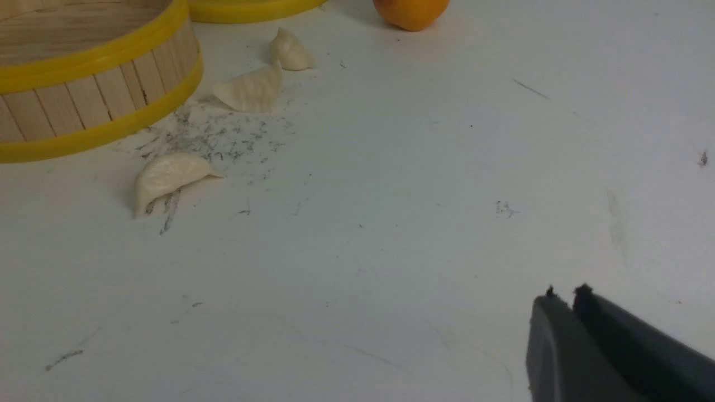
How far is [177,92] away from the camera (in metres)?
0.40

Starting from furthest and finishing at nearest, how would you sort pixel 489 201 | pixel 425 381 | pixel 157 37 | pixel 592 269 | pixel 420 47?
pixel 420 47 > pixel 157 37 > pixel 489 201 > pixel 592 269 > pixel 425 381

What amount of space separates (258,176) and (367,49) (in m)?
0.19

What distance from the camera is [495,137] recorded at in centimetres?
34.8

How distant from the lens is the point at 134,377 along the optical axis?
232 millimetres

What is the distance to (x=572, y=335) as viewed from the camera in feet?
0.30

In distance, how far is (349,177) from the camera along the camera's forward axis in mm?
327

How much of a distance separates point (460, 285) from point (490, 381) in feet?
0.17

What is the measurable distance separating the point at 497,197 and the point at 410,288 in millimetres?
87

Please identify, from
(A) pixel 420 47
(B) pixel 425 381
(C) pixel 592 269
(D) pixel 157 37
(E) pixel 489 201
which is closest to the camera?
(B) pixel 425 381

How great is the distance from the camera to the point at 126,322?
10.02 inches

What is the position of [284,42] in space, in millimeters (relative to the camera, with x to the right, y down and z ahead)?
(-72, -145, 438)

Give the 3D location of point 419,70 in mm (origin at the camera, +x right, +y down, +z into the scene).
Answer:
(43, -117, 423)

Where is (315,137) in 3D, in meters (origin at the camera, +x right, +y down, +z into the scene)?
(-0.037, -0.053, 0.362)

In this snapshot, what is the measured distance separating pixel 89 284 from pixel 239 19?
1.100ft

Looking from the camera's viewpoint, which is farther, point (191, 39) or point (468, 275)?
point (191, 39)

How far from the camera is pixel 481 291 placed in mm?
255

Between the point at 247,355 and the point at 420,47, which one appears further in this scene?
the point at 420,47

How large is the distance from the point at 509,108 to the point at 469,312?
0.609ft

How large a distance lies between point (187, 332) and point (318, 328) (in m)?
0.06

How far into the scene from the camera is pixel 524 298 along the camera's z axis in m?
0.25

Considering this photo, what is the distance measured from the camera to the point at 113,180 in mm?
340

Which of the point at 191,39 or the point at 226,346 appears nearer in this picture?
the point at 226,346
